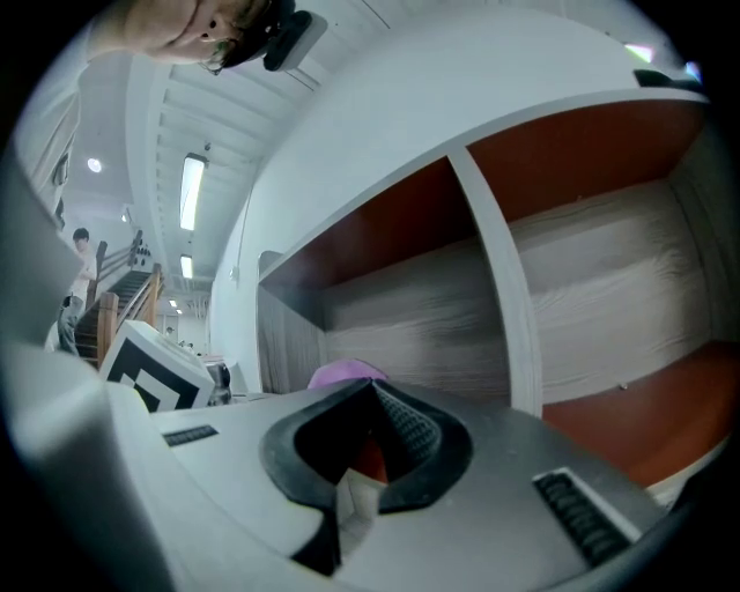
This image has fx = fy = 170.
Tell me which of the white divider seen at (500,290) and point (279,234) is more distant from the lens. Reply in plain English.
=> Seen from the camera, of the white divider seen at (500,290) and point (279,234) the further one is point (279,234).
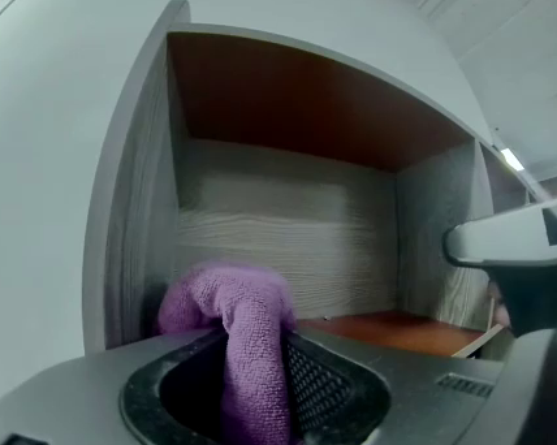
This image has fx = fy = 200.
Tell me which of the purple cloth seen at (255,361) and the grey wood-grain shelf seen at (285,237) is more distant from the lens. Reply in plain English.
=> Seen from the camera, of the purple cloth seen at (255,361) and the grey wood-grain shelf seen at (285,237) the further one is the grey wood-grain shelf.
